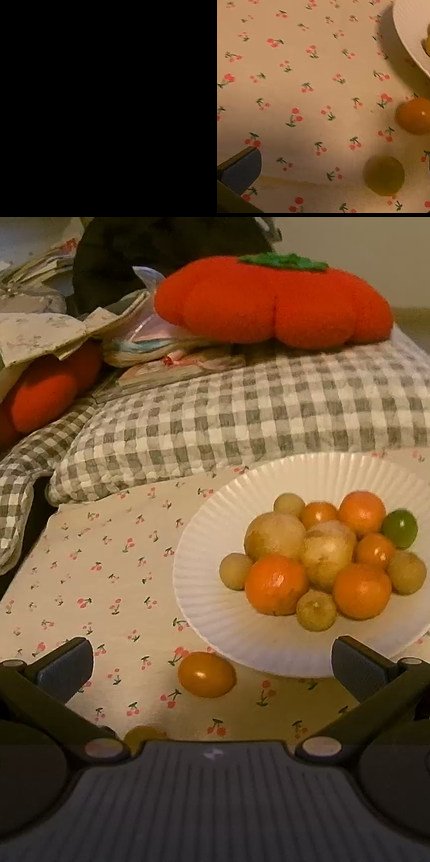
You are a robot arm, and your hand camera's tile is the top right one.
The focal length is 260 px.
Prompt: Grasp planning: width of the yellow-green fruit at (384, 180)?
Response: 3.2 cm

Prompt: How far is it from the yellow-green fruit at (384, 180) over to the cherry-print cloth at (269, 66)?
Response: 14.8 cm

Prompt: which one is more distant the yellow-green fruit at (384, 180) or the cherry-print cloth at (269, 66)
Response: the cherry-print cloth

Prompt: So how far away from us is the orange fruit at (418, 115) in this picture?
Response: 21.6 cm

